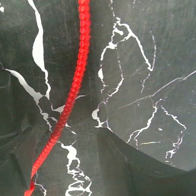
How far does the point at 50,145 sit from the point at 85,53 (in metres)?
0.072

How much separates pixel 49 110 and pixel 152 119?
0.078 meters

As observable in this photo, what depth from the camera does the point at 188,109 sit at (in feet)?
0.554

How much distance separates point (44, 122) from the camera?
150 mm

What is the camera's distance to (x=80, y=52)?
0.119 m

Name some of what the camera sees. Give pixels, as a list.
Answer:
- thin red cord (77,67)

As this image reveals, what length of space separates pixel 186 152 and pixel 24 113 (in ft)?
0.488

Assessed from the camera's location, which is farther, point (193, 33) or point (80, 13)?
point (193, 33)

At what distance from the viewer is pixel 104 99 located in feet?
0.484

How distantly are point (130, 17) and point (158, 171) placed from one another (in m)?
0.081

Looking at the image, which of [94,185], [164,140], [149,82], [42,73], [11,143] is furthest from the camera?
[94,185]

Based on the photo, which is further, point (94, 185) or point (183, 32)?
point (94, 185)

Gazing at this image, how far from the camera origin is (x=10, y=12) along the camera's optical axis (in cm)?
10.2

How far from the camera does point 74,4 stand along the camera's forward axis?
108 millimetres

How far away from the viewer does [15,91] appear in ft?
0.426

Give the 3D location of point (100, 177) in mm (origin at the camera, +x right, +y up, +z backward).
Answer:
(2, -76, -204)

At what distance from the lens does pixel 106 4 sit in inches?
4.38

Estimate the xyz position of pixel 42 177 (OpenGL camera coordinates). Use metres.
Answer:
(-0.051, -0.073, -0.188)
